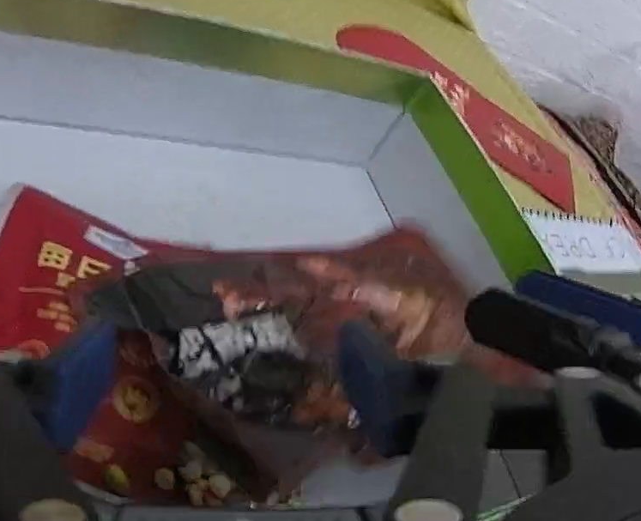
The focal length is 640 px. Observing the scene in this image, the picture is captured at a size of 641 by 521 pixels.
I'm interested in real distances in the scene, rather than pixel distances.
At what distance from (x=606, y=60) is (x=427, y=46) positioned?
19.29 inches

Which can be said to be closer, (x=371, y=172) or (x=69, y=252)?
(x=69, y=252)

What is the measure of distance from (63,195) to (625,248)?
0.425 meters

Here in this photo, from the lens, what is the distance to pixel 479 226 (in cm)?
29.0

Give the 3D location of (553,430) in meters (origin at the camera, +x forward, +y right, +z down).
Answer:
(0.089, 0.035, 0.026)

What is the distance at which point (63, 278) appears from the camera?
200mm

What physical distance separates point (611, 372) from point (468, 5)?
2.085ft

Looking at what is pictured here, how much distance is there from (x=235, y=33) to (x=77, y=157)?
0.086m

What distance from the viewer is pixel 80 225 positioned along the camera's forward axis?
8.75 inches

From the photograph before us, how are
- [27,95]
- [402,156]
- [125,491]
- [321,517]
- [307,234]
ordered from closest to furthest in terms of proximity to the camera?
[321,517]
[125,491]
[27,95]
[307,234]
[402,156]

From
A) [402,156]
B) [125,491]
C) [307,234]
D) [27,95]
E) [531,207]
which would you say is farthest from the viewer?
[531,207]

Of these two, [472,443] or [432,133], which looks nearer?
[472,443]

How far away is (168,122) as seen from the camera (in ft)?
0.921

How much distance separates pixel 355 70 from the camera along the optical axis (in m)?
0.295

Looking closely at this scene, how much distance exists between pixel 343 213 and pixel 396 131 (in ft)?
0.180

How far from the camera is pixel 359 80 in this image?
0.302 m

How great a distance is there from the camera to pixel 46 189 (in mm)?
238

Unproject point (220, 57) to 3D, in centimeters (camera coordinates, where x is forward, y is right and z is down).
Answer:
(26.2, -4.2, -8.7)

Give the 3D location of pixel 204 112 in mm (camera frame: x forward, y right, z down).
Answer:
(283, -53, -68)

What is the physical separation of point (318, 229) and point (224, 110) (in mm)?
72

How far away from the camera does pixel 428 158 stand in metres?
0.317

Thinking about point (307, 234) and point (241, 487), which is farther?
point (307, 234)

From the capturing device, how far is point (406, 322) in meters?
0.205
